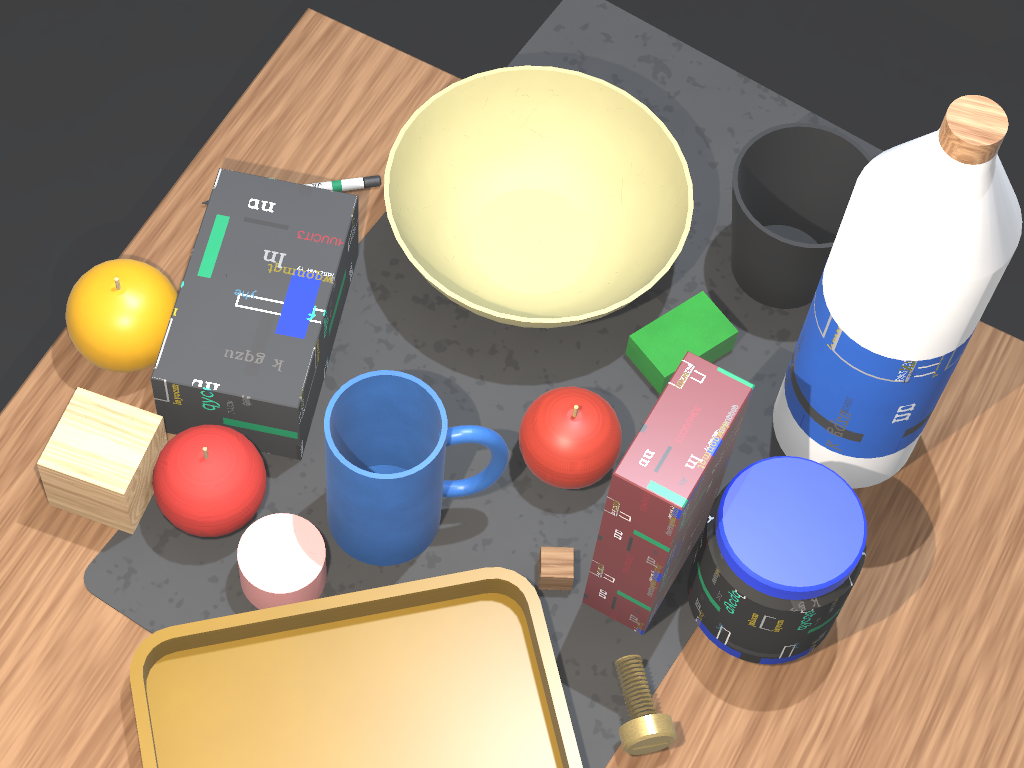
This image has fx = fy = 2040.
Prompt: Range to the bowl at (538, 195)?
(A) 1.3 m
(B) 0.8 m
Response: A

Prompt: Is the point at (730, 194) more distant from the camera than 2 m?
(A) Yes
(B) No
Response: B

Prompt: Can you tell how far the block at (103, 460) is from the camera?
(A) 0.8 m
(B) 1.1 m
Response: B

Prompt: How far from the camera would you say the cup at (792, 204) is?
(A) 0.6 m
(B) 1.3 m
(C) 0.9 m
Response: B

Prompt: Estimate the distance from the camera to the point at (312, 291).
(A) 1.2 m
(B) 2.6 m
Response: A

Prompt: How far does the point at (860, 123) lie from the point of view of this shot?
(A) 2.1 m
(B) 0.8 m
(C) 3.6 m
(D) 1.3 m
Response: A

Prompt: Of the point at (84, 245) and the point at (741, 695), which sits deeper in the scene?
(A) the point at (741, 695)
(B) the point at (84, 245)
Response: B

